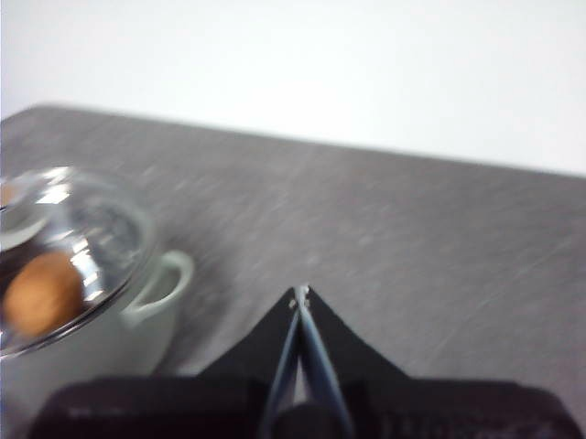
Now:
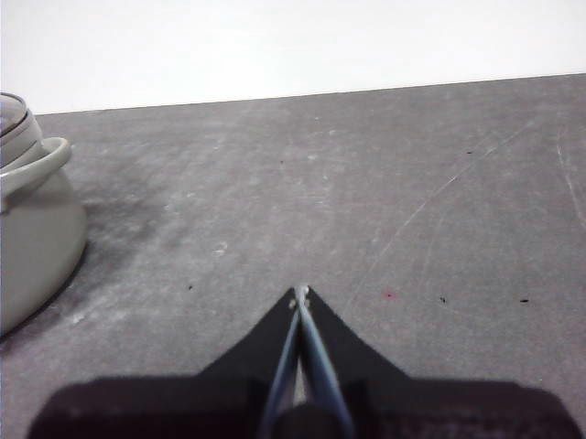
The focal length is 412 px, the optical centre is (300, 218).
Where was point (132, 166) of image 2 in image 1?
[208, 214]
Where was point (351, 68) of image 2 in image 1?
[412, 132]
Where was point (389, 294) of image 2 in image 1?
hidden
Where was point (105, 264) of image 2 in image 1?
[196, 336]
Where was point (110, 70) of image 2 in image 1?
[186, 91]
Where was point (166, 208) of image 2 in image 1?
[241, 277]
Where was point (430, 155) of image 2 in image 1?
[476, 263]
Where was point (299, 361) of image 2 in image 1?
on the gripper
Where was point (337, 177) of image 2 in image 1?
[391, 273]
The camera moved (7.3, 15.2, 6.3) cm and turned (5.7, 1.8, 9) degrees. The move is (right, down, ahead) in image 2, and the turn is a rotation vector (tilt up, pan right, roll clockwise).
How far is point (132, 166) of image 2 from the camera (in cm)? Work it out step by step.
In image 1: (208, 214)
Lens distortion: small
Corrected for the turn = (208, 214) rotated by (-5.7, -1.8, -9) degrees = (198, 271)
Shift in y = 271 - 166 = 105 px
Pixels from centre = 271 - 218 = 53 px
Depth = (focal length * move down - pixels from centre * move ahead) / shift = (412 * 15.2 - 53 * 6.3) / 105 = (6262.4 - 333.9) / 105 = 5928.5 / 105 = 56.5 cm
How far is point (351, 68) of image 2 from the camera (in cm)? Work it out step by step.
In image 1: (412, 132)
Lens distortion: small
Corrected for the turn = (412, 132) rotated by (-5.7, -1.8, -9) degrees = (385, 159)
Shift in y = 159 - 68 = 91 px
Pixels from centre = 159 - 218 = -59 px
Depth = (focal length * move down - pixels from centre * move ahead) / shift = (412 * 15.2 - (-59) * 6.3) / 91 = (6262.4 - (-371.7)) / 91 = 6634.1 / 91 = 72.9 cm
